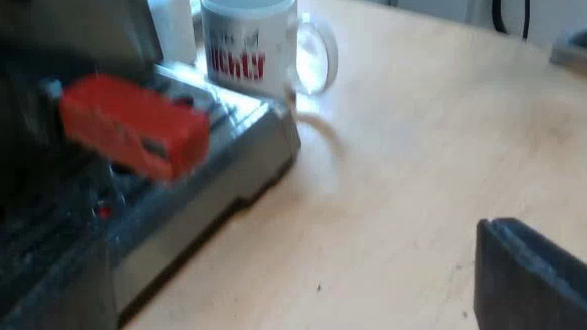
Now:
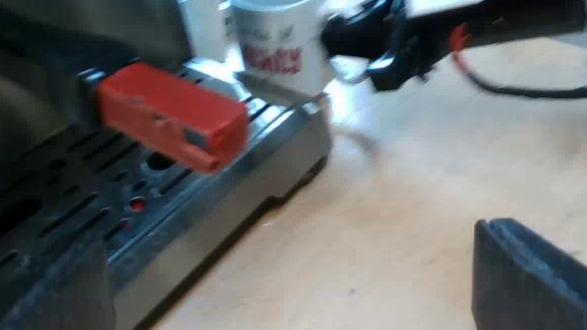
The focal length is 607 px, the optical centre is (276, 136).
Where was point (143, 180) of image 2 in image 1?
[110, 185]
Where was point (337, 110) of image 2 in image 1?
[304, 112]
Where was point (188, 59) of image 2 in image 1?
[156, 63]
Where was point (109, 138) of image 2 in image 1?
[73, 146]
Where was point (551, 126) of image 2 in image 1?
[511, 124]
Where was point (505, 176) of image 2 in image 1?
[466, 173]
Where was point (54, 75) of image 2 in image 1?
[15, 88]
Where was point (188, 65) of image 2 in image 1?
[155, 70]
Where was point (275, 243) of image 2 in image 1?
[244, 244]
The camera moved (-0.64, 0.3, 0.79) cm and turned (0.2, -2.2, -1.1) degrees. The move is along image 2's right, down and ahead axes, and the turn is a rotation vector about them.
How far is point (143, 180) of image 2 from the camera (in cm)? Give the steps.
Same point in image 1: (110, 185)
Lens distortion: small
Corrected for the turn = (110, 185) rotated by (-0.2, 2.2, 1.1) degrees = (134, 184)
Parallax in x = 134 - 143 = -9 px, too small to triangulate
Estimated depth ≈ 37.0 cm
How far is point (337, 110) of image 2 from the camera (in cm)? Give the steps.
Same point in image 1: (304, 112)
Lens distortion: small
Corrected for the turn = (304, 112) rotated by (-0.2, 2.2, 1.1) degrees = (328, 115)
Parallax in x = 328 - 337 = -9 px, too small to triangulate
Estimated depth ≈ 52.4 cm
